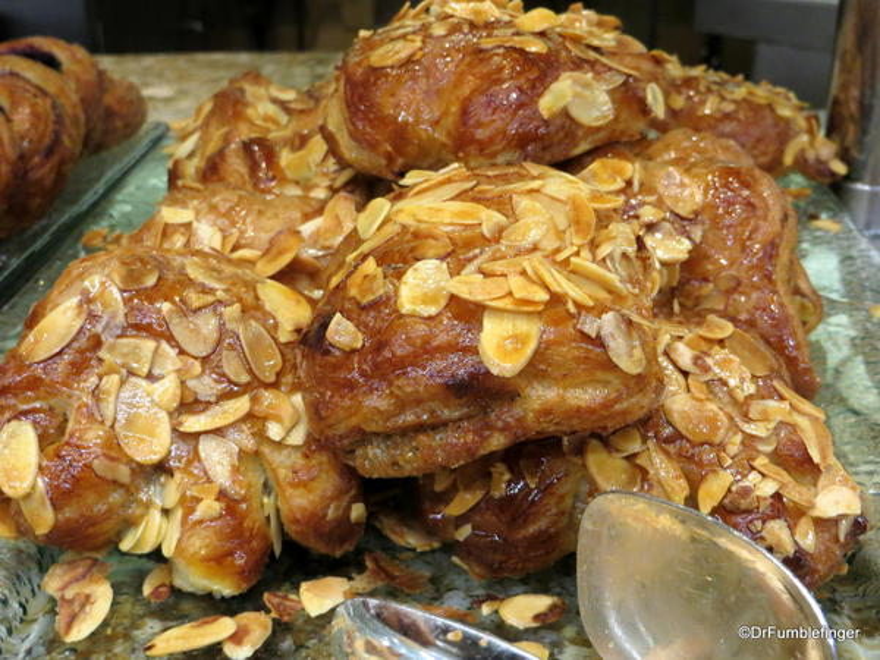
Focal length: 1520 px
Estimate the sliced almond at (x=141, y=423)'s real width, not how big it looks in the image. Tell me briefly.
Probably around 1.3 centimetres.
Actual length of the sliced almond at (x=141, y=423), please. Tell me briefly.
Somewhere around 2.2 centimetres.
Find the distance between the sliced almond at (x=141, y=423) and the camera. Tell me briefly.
It's 37.6 centimetres away.
